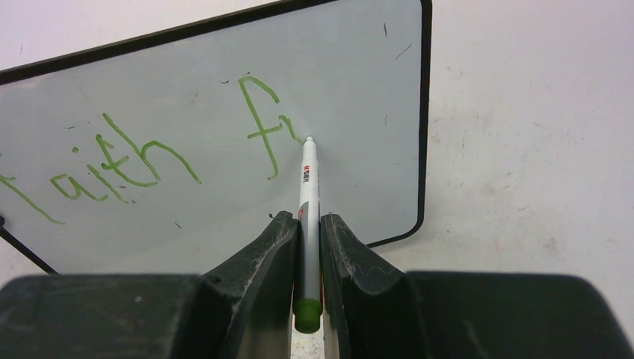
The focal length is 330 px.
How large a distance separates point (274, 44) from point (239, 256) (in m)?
0.118

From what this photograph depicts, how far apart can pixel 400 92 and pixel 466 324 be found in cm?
17.9

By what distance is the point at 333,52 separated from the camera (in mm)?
173

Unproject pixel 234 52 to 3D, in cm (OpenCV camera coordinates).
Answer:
(-4.1, -6.5, 16.6)

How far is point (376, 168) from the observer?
224 mm

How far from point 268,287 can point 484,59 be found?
1.445 ft

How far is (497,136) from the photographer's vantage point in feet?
1.157

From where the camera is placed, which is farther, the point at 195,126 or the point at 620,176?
the point at 620,176

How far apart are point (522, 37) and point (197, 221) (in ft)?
1.481

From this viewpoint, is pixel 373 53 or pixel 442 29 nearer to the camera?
pixel 373 53

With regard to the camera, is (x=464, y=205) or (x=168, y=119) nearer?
(x=168, y=119)

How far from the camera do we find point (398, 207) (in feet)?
0.825

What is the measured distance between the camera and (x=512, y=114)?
363mm

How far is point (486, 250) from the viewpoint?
0.302m

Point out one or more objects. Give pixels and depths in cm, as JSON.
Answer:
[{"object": "marker", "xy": [308, 179], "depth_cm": 17.1}]

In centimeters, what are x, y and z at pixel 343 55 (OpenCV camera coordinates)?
(1.6, -6.6, 17.4)

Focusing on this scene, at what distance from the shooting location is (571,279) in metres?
0.033

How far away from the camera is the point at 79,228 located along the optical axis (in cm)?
22.2
